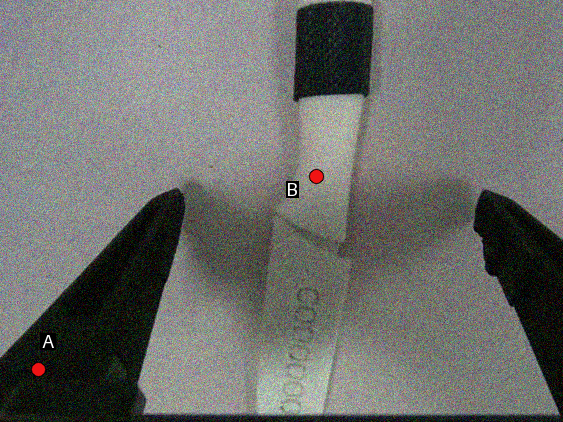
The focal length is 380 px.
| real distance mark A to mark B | 8.5cm |
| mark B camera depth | 12.2cm |
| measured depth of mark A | 6.5cm |
